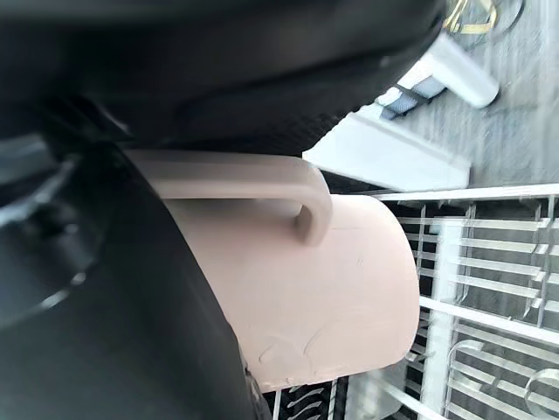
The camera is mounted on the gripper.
<question>What depth does the camera see the spot at pixel (351, 106) at (mm)?</question>
<answer>60 mm</answer>
<question>The spot at pixel (323, 202) and the spot at pixel (27, 160): which of them is farther from the lens?</question>
<answer>the spot at pixel (323, 202)</answer>
<question>How much is the distance from the spot at pixel (280, 78) to the spot at pixel (354, 23) (mm)?</question>
<answer>14 mm</answer>
<question>Guess how far the spot at pixel (354, 23) is from the lens. Answer in mm.</question>
<answer>41 mm</answer>
<question>I need to know: is the spot at pixel (37, 270) over 80 mm from the camera?</question>
<answer>no</answer>
<question>How long would a straight line from the spot at pixel (166, 348) to the spot at pixel (351, 106) be (mm)?</question>
<answer>62 mm</answer>
<question>Please determine how far apart the spot at pixel (37, 270) and the spot at pixel (27, 160) are. Answer in mm.</question>
<answer>16 mm</answer>
